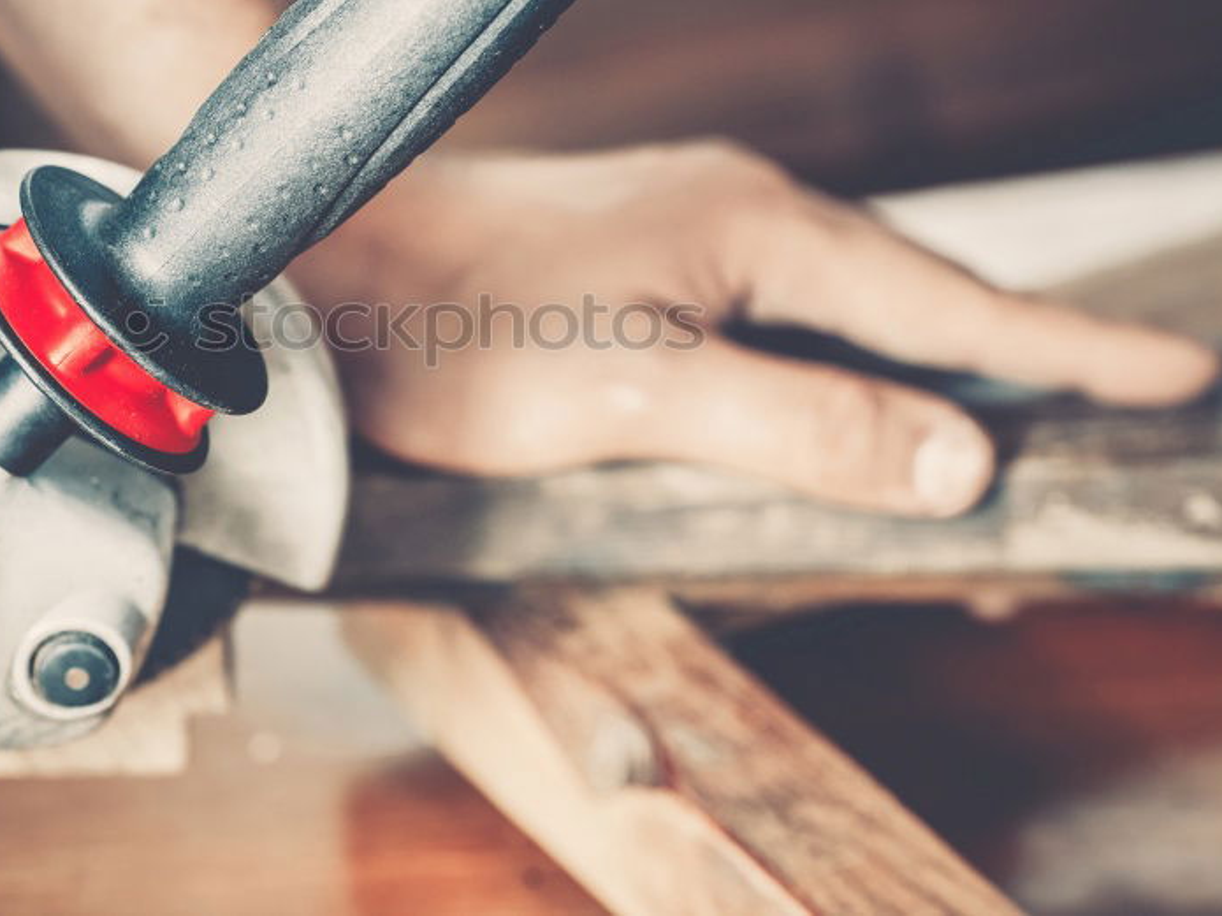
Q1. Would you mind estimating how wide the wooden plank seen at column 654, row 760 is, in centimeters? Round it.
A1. About 5 centimeters.

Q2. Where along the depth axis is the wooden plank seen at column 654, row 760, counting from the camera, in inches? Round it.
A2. About 12 inches.

